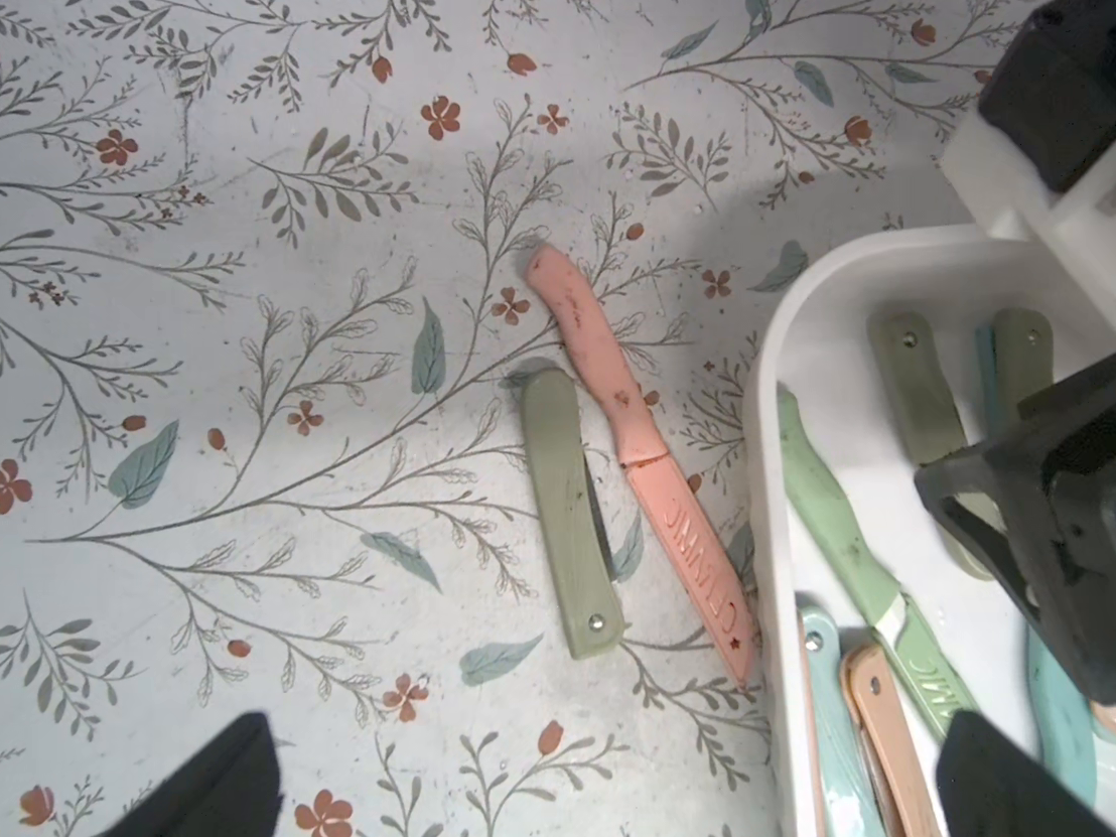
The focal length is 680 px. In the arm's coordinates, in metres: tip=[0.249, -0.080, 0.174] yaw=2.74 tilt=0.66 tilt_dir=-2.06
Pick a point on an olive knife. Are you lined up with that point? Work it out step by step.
Olive knife: pixel (566, 513)
Where the gripper would land if it went straight down: (575, 593)
Error right in the image ≈ -0.004 m
Error up in the image ≈ 0.027 m
Image right, in the arm's axes = (cos(yaw), sin(yaw)) = (cos(2.74), sin(2.74)) = (-0.920, 0.391)
Image up, in the arm's axes = (-sin(yaw), cos(yaw)) = (-0.391, -0.920)
Move = error right × image right + error up × image up = -0.004 × (-0.920, 0.391) + 0.027 × (-0.391, -0.920) = (-0.007, -0.026) m
Target = tip + move = (0.249, -0.080) + (-0.007, -0.026) = (0.242, -0.106) m
Distance to move = √((-0.007)² + (-0.026)²) = 0.027 m
Lined up (within 0.02 m)? 0.027 ≥ 0.02, so no
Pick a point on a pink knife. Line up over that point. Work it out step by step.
Pink knife: pixel (622, 428)
Where the gripper would land if it went straight down: (575, 593)
Error right in the image ≈ 0.017 m
Error up in the image ≈ 0.056 m
Image right, in the arm's axes = (cos(yaw), sin(yaw)) = (cos(2.74), sin(2.74)) = (-0.920, 0.391)
Image up, in the arm's axes = (-sin(yaw), cos(yaw)) = (-0.391, -0.920)
Move = error right × image right + error up × image up = 0.017 × (-0.920, 0.391) + 0.056 × (-0.391, -0.920) = (-0.038, -0.045) m
Target = tip + move = (0.249, -0.080) + (-0.038, -0.045) = (0.211, -0.125) m
Distance to move = √((-0.038)² + (-0.045)²) = 0.059 m
Lined up before moving (within 0.02 m)? 0.059 ≥ 0.02, so no
